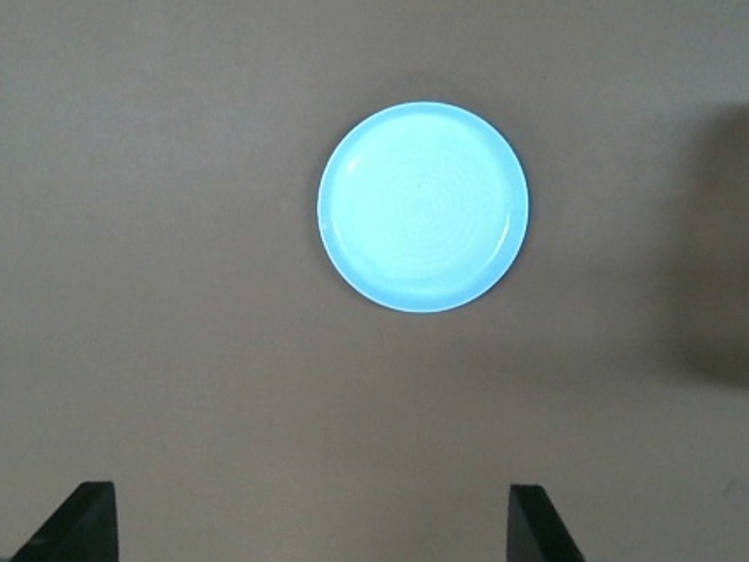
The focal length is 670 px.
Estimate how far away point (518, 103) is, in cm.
58.9
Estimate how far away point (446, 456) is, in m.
0.64
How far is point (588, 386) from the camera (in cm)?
61.9
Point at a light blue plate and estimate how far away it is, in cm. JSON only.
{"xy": [422, 196], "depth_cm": 60.0}
